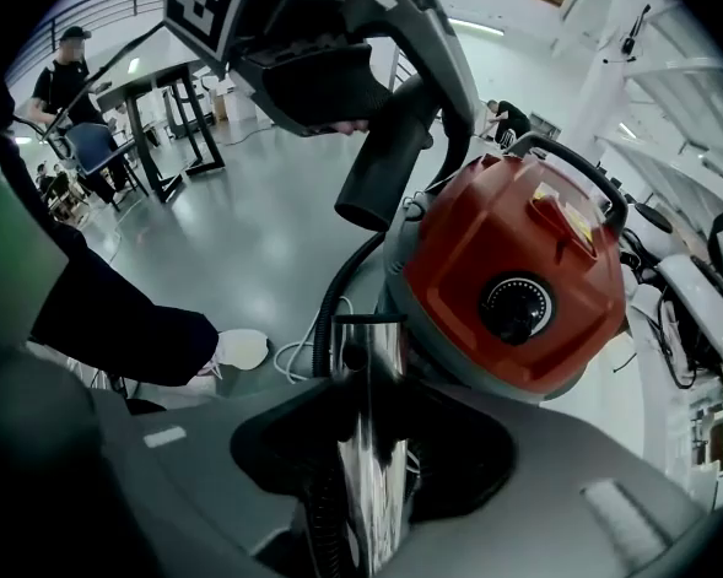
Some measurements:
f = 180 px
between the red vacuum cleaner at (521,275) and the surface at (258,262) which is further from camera Of the red vacuum cleaner at (521,275) and the surface at (258,262), the one farther from the camera is the surface at (258,262).
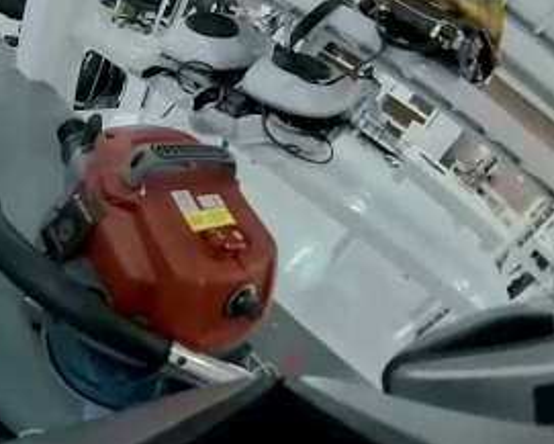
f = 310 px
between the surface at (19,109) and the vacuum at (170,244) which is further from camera Of the surface at (19,109) and the vacuum at (170,244), the one farther from the camera is the surface at (19,109).
